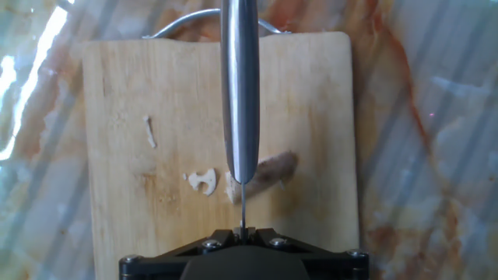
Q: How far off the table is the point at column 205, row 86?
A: It's 1.7 cm up.
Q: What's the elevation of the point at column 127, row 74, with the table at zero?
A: Its height is 1.7 cm.
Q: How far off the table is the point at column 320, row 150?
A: It's 1.8 cm up.
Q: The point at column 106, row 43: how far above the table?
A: It's 1.6 cm up.
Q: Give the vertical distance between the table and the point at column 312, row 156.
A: Its height is 1.8 cm.
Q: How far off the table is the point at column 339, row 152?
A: Its height is 1.8 cm.
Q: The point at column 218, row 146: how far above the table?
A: It's 1.8 cm up.
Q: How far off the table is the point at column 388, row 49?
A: It's 0.0 cm up.
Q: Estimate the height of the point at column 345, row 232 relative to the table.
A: It's 1.8 cm up.
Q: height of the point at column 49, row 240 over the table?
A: It's 0.0 cm up.
